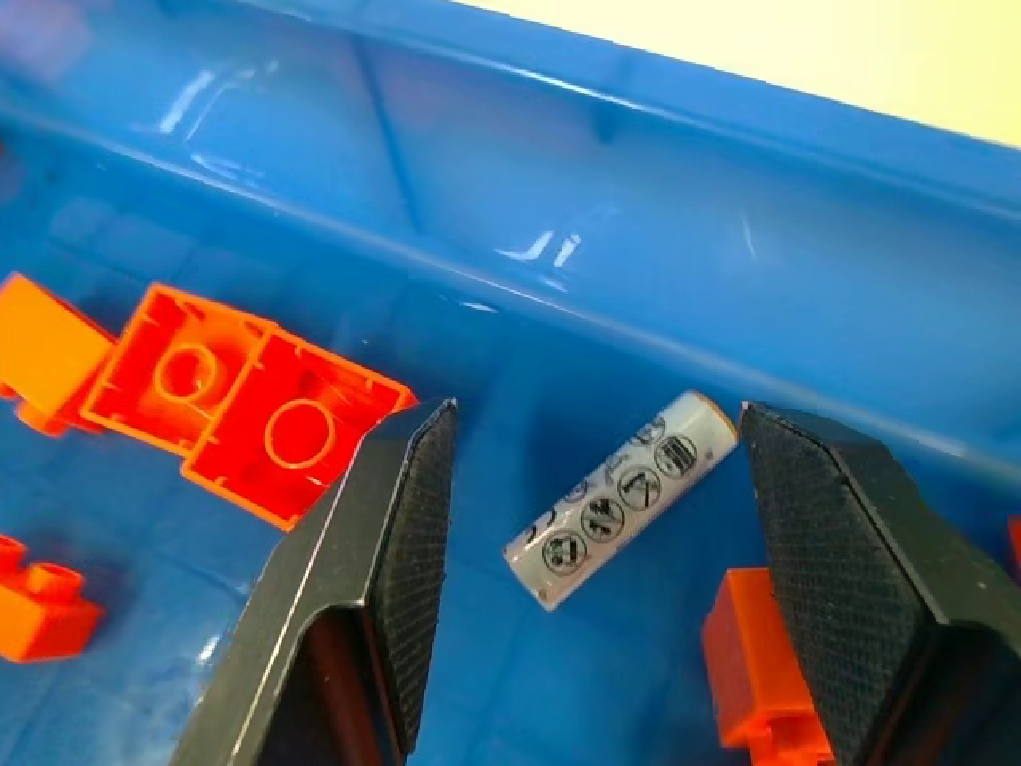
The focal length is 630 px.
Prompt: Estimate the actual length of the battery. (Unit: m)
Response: 0.053

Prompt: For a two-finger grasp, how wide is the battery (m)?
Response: 0.015

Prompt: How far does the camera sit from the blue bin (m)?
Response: 0.147

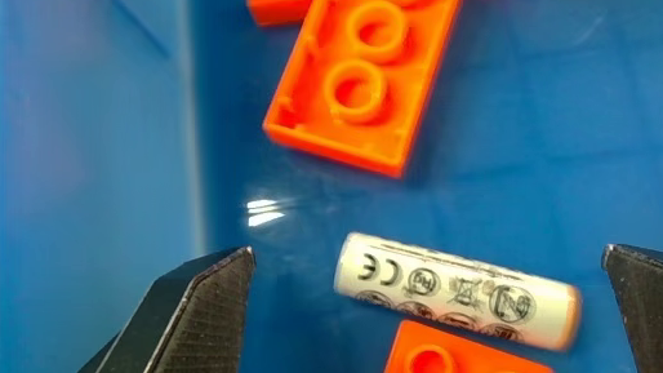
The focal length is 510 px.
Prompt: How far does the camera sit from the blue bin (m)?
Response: 0.123

